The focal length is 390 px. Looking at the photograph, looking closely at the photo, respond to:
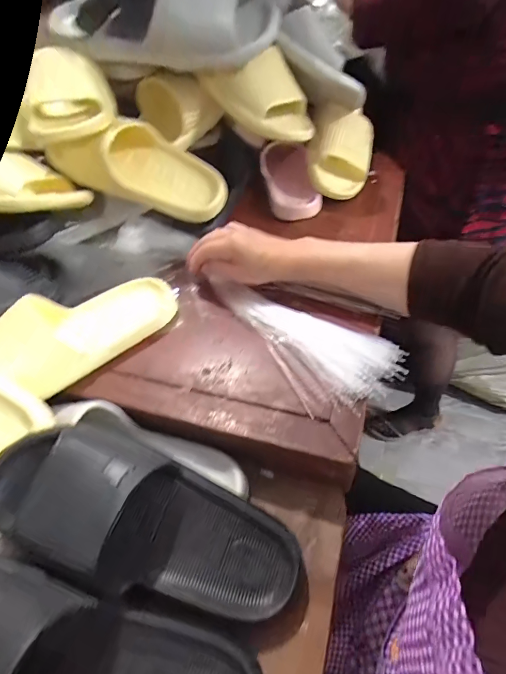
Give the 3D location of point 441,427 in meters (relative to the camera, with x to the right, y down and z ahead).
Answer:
(0.603, 0.288, 1.246)

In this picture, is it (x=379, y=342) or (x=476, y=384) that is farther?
(x=476, y=384)

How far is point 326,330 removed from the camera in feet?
1.38

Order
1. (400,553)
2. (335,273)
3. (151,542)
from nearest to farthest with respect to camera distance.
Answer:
1. (151,542)
2. (335,273)
3. (400,553)

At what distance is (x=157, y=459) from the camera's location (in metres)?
0.35

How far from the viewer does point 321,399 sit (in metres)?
0.38

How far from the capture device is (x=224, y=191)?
0.52 m

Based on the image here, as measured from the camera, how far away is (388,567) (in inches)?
19.44

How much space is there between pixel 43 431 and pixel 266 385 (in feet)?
0.70

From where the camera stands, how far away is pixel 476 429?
4.071ft

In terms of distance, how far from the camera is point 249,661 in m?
0.29

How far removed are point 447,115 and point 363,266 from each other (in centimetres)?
48.8

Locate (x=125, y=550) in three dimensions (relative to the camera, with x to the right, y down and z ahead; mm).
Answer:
(-101, 168, 307)

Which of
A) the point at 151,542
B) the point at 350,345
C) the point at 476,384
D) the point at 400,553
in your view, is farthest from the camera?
the point at 476,384

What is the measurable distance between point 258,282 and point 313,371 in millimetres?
138

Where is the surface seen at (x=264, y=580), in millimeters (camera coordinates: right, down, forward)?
(9, 195, 313)

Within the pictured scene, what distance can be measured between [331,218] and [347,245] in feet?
0.52

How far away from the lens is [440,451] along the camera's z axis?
1.21 meters

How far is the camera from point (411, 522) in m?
0.53

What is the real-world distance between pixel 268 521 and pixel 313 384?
132 mm

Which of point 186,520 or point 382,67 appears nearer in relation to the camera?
point 186,520

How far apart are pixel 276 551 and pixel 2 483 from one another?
0.778ft

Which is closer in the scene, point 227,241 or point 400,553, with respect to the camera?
point 227,241
